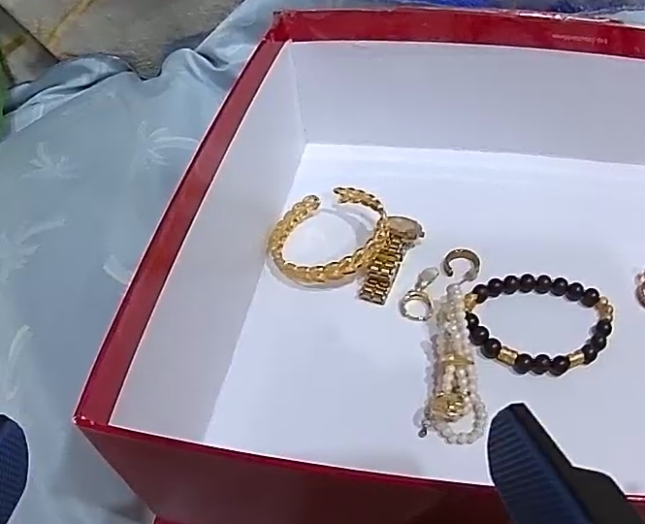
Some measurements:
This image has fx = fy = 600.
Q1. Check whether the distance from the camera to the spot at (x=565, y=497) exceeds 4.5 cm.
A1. yes

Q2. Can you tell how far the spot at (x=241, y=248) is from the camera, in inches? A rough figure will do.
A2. about 10 in

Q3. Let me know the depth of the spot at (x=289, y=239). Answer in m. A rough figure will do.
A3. about 0.31 m

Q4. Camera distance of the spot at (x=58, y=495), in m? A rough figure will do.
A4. about 0.22 m

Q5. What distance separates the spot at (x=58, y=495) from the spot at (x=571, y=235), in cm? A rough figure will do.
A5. about 28 cm

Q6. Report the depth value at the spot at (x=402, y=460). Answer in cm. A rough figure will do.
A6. about 22 cm

